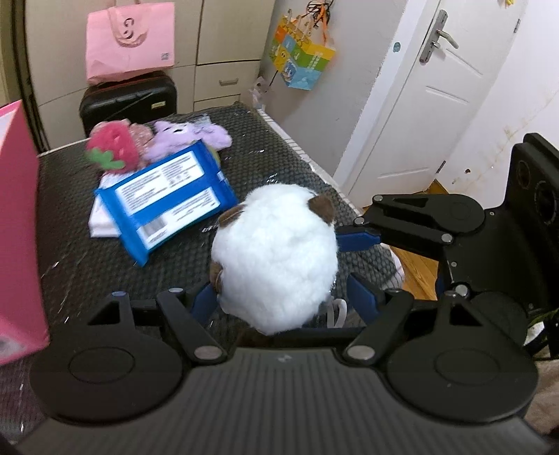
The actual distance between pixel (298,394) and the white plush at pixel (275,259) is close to 2.9 inches.
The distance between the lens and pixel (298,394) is 1.8 inches.
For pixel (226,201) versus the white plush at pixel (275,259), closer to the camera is the white plush at pixel (275,259).
